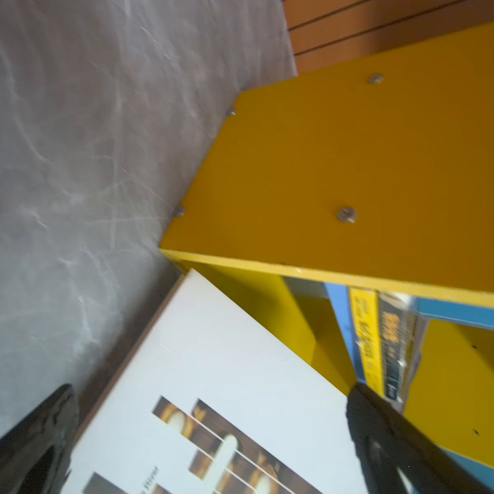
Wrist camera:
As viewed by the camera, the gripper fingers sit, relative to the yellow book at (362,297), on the left.
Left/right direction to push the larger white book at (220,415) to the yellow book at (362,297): right.
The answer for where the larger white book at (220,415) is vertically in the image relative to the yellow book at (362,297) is down.
